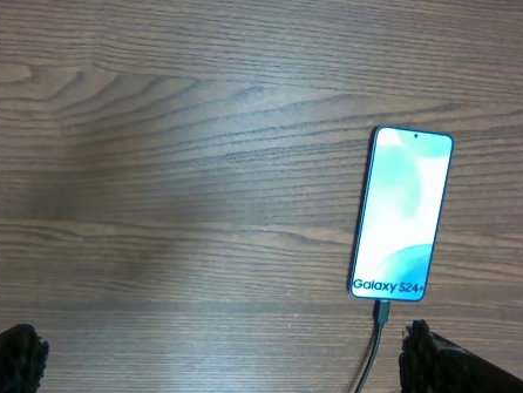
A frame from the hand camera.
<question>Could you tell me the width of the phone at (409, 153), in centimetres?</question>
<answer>About 7.4 centimetres.</answer>
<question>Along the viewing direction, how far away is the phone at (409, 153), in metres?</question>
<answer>Close to 0.336 metres.</answer>
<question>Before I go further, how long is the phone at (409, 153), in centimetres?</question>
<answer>15.5 centimetres or so.</answer>
